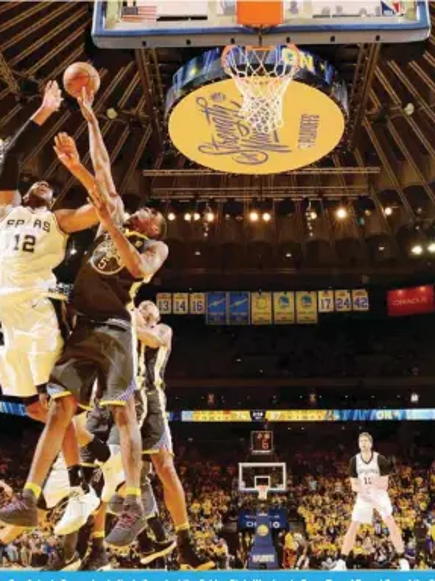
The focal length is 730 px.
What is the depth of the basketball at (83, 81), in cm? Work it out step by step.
Edges: (62, 80), (100, 80)
Actual size: about 26.9 cm
Apparent size = 100 - 62 = 38 px
Depth = focal length * actual size / apparent size = 730 * 26.9 / 38 = 516.8 cm
